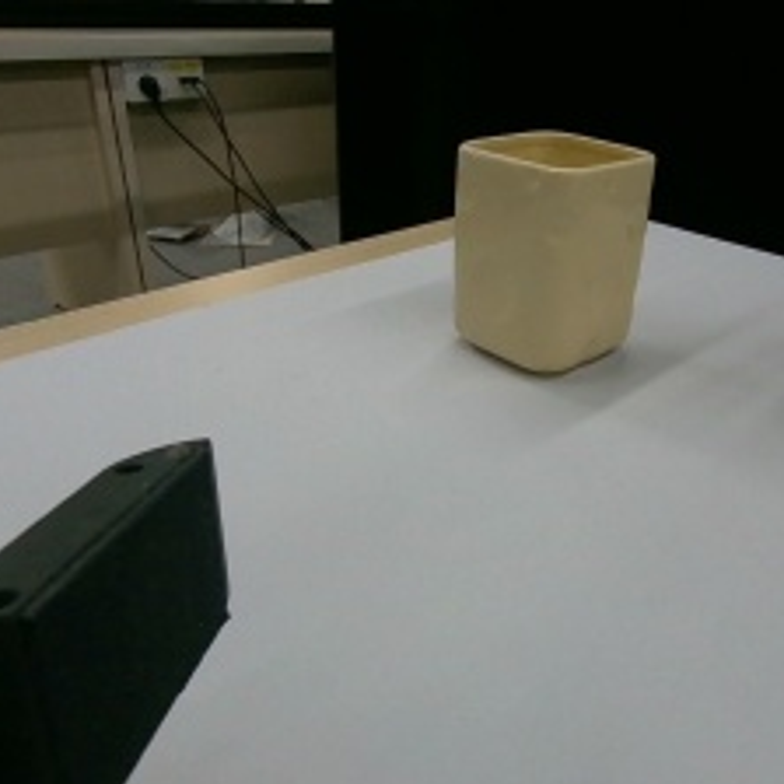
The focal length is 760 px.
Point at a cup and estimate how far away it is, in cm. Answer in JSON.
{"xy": [551, 183], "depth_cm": 35.5}
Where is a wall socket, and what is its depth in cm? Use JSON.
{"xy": [169, 71], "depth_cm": 145.0}
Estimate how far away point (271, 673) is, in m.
0.231
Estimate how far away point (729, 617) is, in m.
0.264
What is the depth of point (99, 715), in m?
0.069
